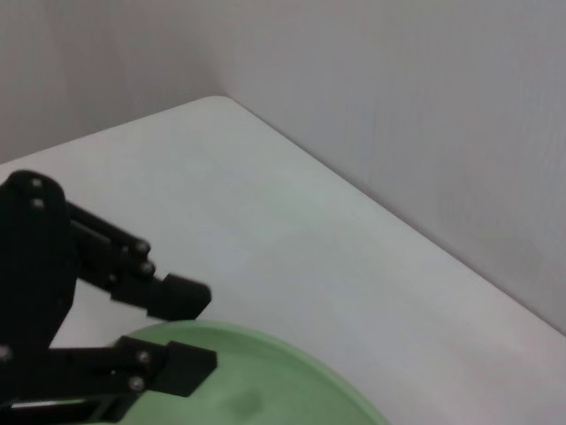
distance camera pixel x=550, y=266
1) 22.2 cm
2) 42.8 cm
2
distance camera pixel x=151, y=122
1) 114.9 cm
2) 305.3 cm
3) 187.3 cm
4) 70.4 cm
4
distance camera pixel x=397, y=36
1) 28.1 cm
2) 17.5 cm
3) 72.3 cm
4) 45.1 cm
4
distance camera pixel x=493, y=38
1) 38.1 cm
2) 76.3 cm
1
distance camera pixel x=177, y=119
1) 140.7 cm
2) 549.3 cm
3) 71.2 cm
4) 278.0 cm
3
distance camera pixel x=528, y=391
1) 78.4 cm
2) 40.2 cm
2
